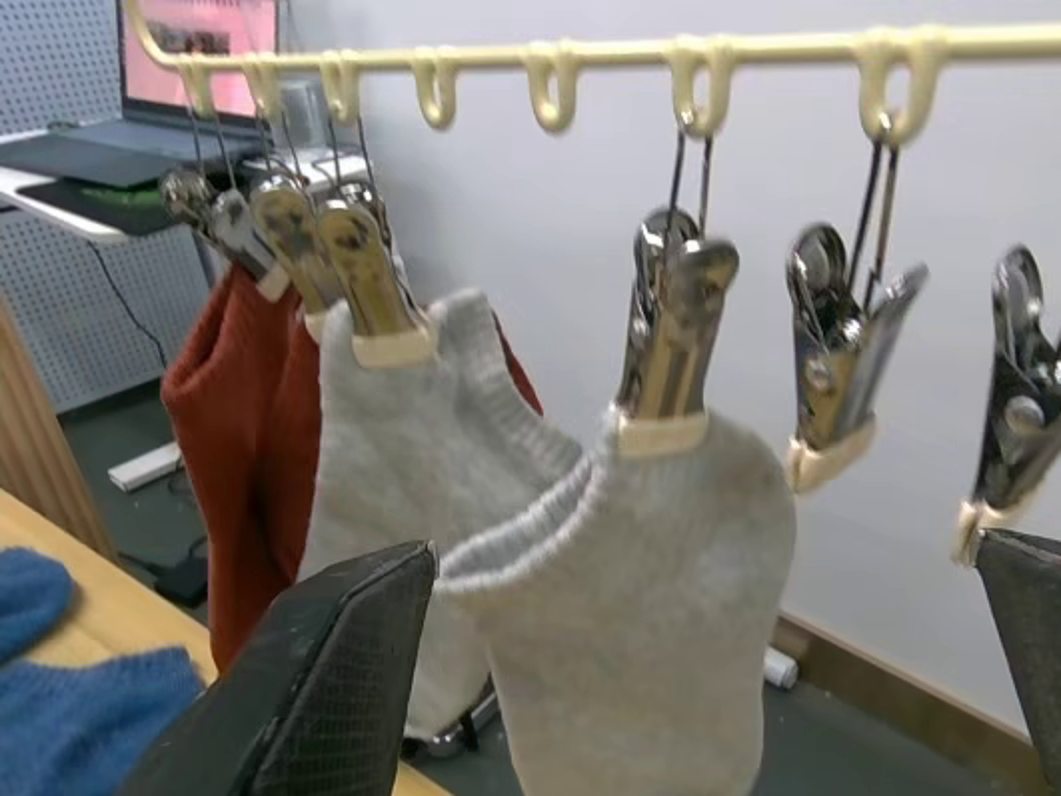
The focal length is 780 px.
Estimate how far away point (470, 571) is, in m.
0.191
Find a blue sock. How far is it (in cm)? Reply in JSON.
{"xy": [76, 725], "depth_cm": 30.9}
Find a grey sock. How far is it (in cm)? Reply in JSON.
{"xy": [624, 601], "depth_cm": 19.1}
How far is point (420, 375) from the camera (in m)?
0.228
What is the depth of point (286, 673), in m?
0.067
